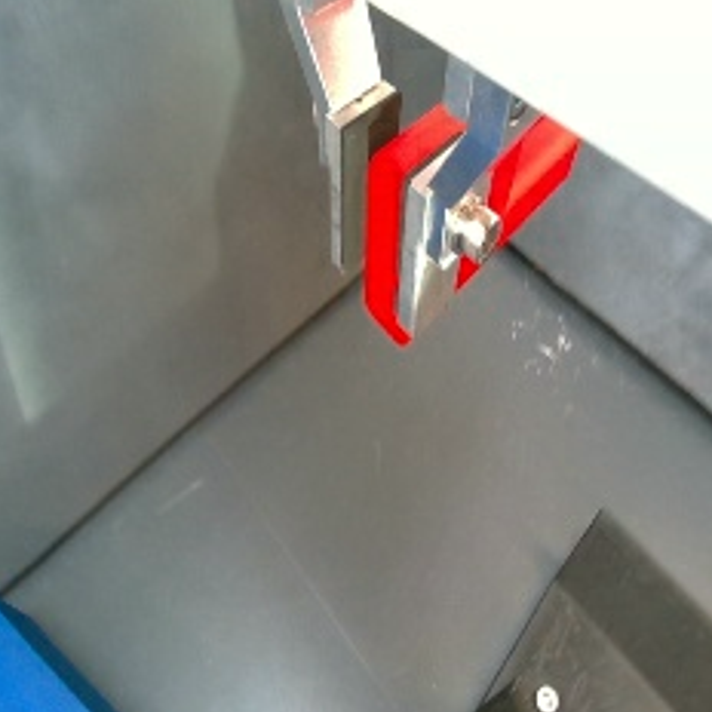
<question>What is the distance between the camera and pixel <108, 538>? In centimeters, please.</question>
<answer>That's 28.1 cm.</answer>
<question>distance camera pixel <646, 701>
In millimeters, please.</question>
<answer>240 mm.</answer>
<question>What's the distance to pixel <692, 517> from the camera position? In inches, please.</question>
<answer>About 11.5 in from the camera.</answer>
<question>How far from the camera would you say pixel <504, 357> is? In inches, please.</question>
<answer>Roughly 13.6 in.</answer>
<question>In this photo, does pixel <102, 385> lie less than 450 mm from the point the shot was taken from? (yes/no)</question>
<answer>Yes</answer>
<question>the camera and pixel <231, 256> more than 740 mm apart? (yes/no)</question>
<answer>No</answer>
